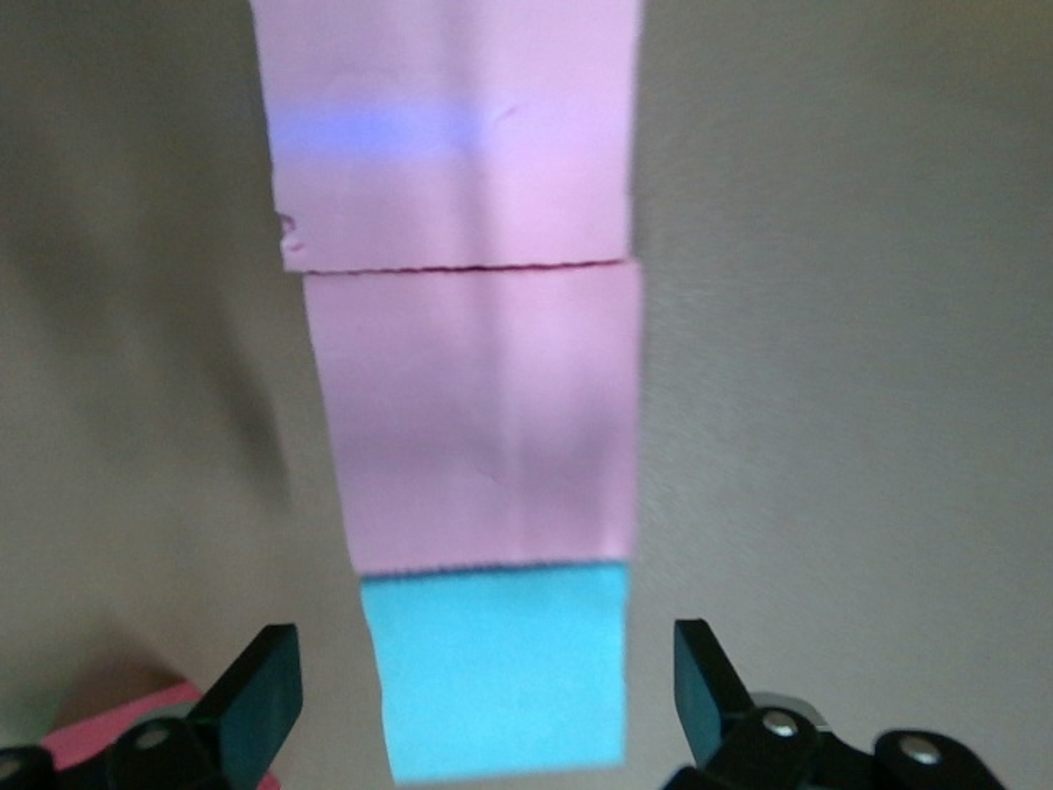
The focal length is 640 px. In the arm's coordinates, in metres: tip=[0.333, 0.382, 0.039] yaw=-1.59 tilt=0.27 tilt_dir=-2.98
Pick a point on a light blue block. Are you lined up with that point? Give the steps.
Light blue block: pixel (502, 667)
Going straight down, the gripper lands at: (488, 629)
Gap right in the image ≈ 0.003 m
Gap up in the image ≈ 0.007 m (measured in the arm's xy plane; from this camera angle, the point appears below the landing spot)
Image right, in the arm's axes = (cos(yaw), sin(yaw)) = (cos(-1.59), sin(-1.59)) = (-0.019, -1.000)
Image up, in the arm's axes = (-sin(yaw), cos(yaw)) = (1.000, -0.019)
Move = gap right × image right + gap up × image up = 0.003 × (-0.019, -1.000) + 0.007 × (1.000, -0.019) = (0.007, -0.003) m
Target = tip + move = (0.333, 0.382) + (0.007, -0.003) = (0.340, 0.379) m
Distance to move = √(0.007² + (-0.003)²) = 0.008 m
Lined up (within 0.02 m)? 0.008 < 0.02, so yes
